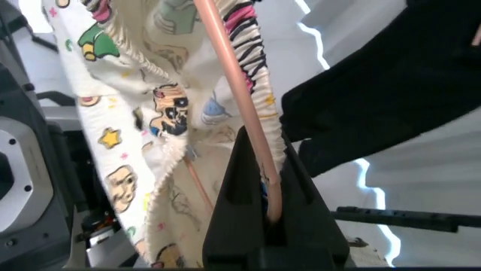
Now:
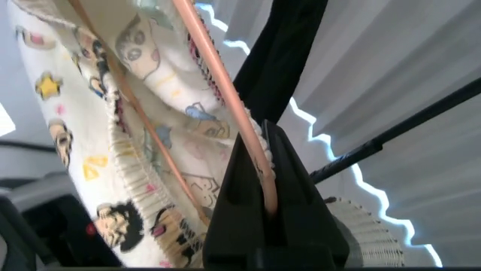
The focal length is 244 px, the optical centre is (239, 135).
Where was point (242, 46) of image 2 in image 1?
[315, 35]
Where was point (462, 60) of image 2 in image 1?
out of view
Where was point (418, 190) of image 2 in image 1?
[439, 254]
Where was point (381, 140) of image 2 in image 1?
[458, 221]
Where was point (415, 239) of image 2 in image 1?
out of view
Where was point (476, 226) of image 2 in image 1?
out of view
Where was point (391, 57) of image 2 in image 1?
out of view
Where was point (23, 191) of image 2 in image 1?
[67, 113]
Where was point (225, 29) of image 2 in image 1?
[306, 11]
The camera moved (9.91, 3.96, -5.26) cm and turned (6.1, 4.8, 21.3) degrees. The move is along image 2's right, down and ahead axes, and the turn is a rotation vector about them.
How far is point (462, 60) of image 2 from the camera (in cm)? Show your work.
Match in image 1: out of view, so can't triangulate
Depth by eye ~ 86.5 cm
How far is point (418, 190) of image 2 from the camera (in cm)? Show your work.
Match in image 1: (439, 254)
Lens distortion: small
Without the rotation = (439, 254) rotated by (-6.1, -4.8, -21.3) degrees = (447, 201)
Shift in x = 447 - 418 = 29 px
Pixels from centre = 447 - 239 = 208 px
Depth = (focal length * move right - pixels from centre * move ahead) / shift = (244 * 9.91 - 208 * (-5.26)) / 29 = (2418.04 - (-1094.08)) / 29 = 3512.12 / 29 = 121.1 cm
